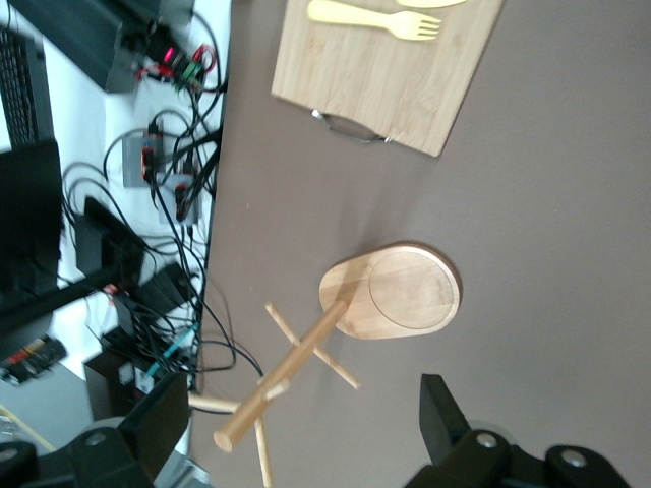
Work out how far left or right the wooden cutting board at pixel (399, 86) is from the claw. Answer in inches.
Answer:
3.6 inches to the right.
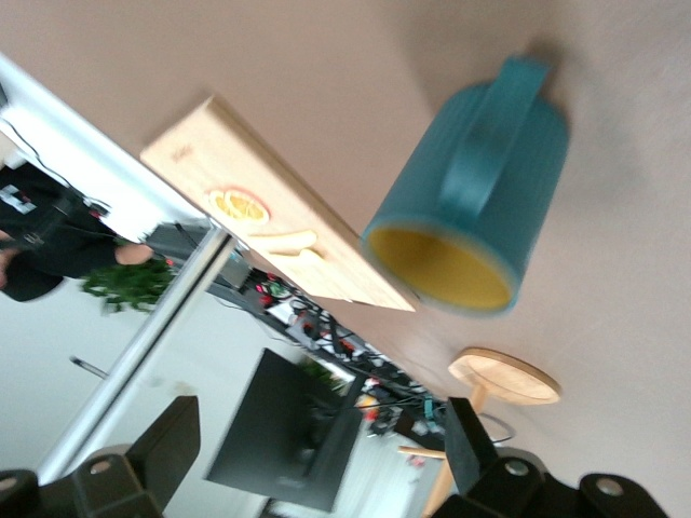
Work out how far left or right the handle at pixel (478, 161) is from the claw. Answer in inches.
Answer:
2.6 inches to the right.
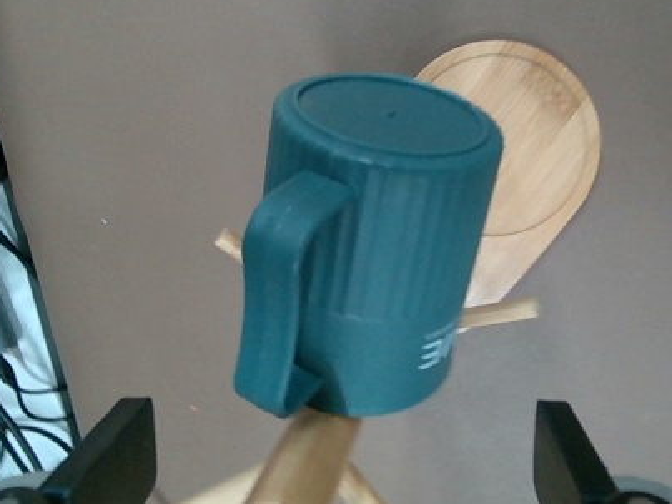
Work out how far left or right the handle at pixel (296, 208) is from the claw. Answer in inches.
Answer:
0.5 inches to the left.
